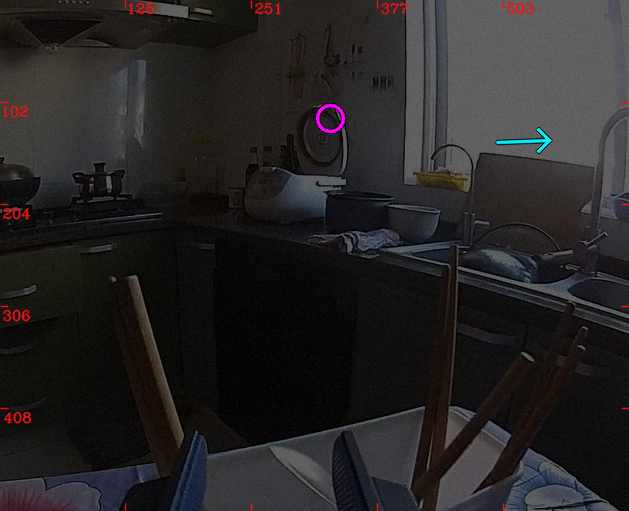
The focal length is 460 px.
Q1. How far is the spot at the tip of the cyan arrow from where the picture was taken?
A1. Around 129 centimetres.

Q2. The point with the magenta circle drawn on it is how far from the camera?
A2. Estimated at 158 centimetres.

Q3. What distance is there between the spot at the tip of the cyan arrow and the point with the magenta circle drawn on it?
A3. My estimate is 74 centimetres.

